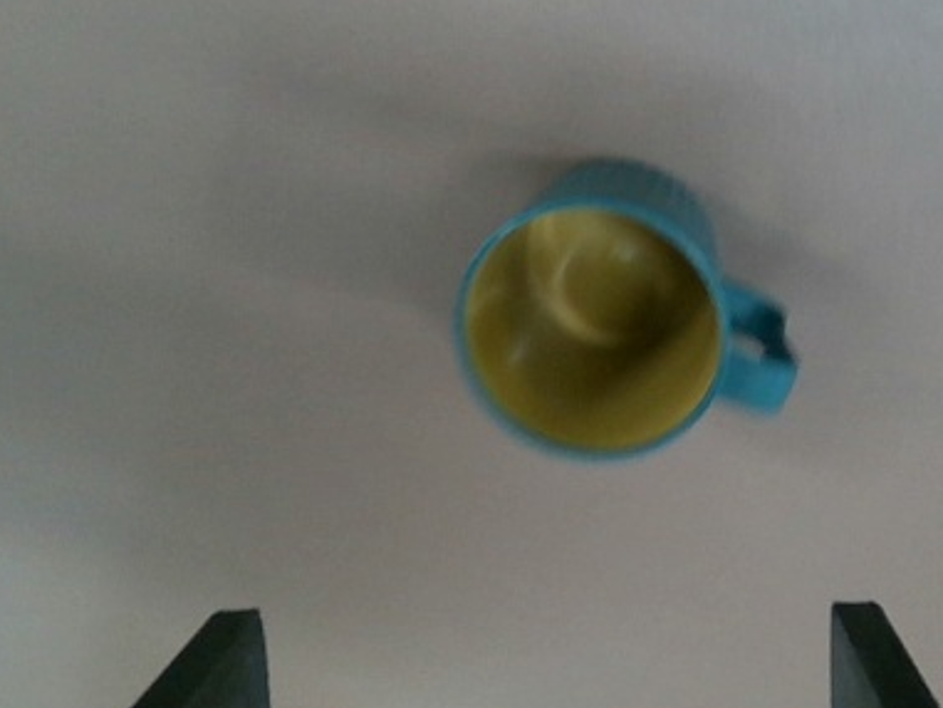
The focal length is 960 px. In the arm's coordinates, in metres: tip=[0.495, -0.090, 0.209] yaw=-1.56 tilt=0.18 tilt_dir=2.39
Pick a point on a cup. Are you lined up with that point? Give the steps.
Cup: pixel (595, 337)
Where the gripper would land: (644, 302)
Gap right in the picture ≈ -0.018 m
Gap up in the picture ≈ -0.013 m
Picture right, in the arm's axes = (cos(yaw), sin(yaw)) = (cos(-1.56), sin(-1.56)) = (0.011, -1.000)
Picture up, in the arm's axes = (-sin(yaw), cos(yaw)) = (1.000, 0.011)
Move = gap right × picture right + gap up × picture up = -0.018 × (0.011, -1.000) + (-0.013) × (1.000, 0.011) = (-0.013, 0.018) m
New position = tip + move = (0.495, -0.090) + (-0.013, 0.018) = (0.482, -0.072) m
Distance to move = √((-0.013)² + 0.018²) = 0.022 m
Lined up (within 0.02 m)? 0.022 ≥ 0.02, so no
